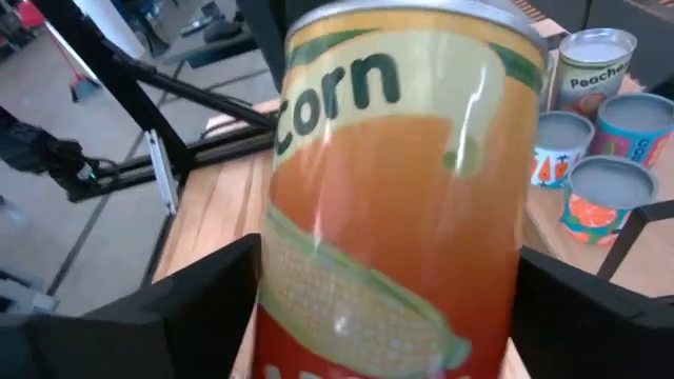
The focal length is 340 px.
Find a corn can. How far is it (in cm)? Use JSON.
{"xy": [408, 112], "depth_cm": 6.8}
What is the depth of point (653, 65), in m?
1.693
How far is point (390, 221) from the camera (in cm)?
6.8
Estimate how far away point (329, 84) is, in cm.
7.3
